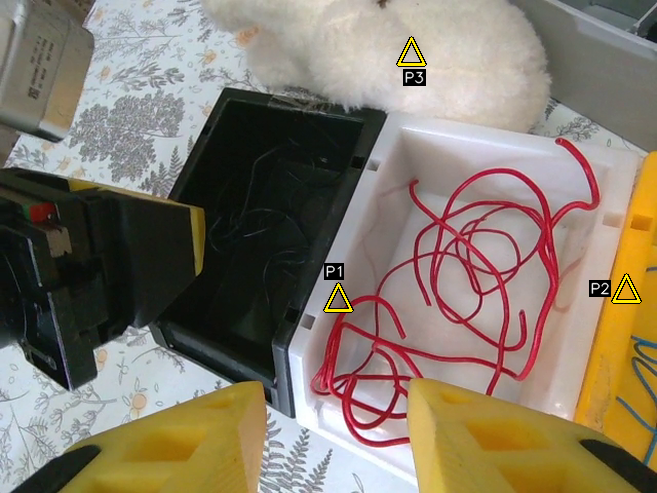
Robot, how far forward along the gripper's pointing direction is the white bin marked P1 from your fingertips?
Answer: The white bin marked P1 is 10.9 cm ahead.
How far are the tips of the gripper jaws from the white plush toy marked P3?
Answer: 17.6 cm, roughly.
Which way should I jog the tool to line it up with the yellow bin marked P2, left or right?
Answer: That's right.
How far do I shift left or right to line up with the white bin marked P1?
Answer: About 0.4 cm right, I think.
